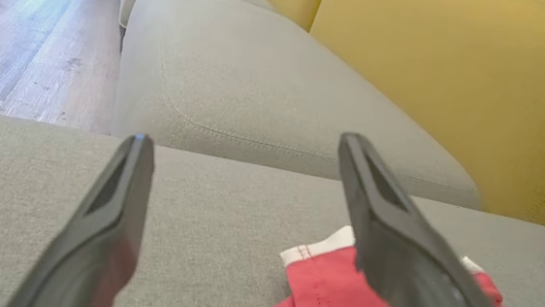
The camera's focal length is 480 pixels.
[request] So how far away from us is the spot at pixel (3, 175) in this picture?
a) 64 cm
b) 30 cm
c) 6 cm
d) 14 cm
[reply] b) 30 cm
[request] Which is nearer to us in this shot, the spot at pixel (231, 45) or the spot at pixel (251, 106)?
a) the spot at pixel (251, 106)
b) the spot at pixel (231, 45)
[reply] a) the spot at pixel (251, 106)
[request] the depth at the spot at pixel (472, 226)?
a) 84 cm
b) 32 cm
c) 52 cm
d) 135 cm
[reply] c) 52 cm
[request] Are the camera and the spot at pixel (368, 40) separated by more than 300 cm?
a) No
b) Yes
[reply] a) No
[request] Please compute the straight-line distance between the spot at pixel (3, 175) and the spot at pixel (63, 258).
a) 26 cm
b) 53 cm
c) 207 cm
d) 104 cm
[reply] a) 26 cm
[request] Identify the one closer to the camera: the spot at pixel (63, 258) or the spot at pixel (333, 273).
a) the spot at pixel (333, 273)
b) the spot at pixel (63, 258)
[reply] b) the spot at pixel (63, 258)
